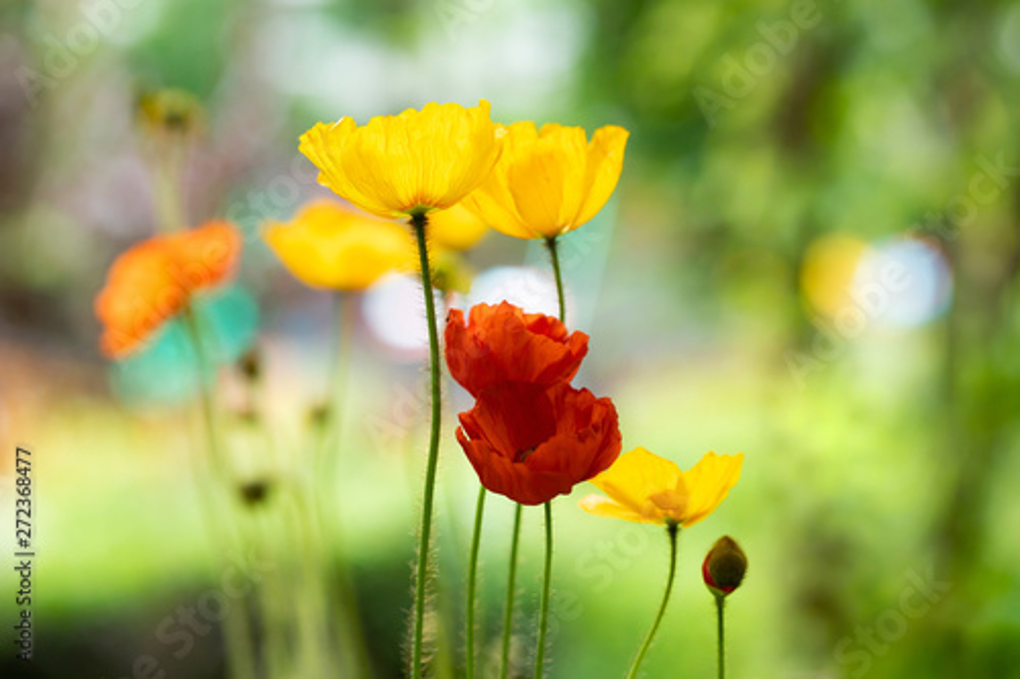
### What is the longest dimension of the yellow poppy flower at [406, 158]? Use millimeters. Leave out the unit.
70

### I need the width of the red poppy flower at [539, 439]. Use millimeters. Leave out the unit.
58

